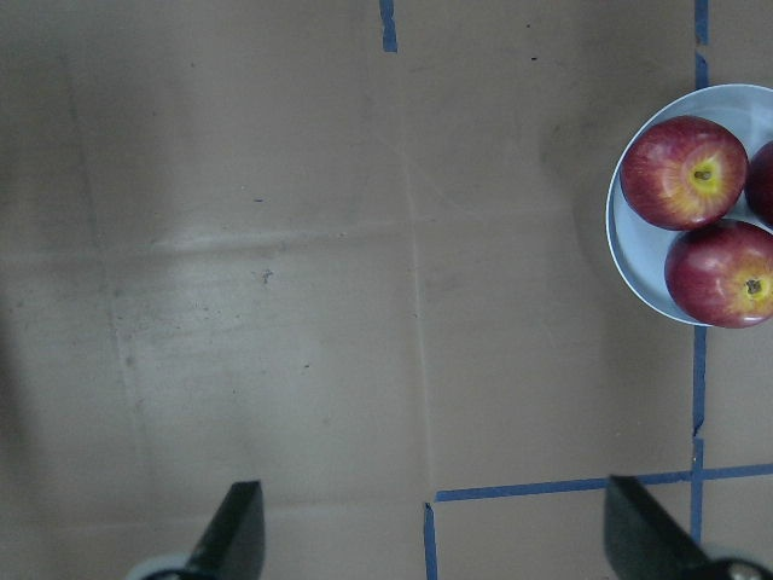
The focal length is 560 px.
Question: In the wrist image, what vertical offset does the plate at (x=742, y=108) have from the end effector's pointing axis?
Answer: 16.6 centimetres up.

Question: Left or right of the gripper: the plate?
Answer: Right.

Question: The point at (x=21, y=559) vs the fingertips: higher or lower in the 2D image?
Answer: Lower.

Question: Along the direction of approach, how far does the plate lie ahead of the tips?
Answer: 28.6 centimetres.

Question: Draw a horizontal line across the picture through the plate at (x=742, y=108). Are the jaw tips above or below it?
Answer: Below.

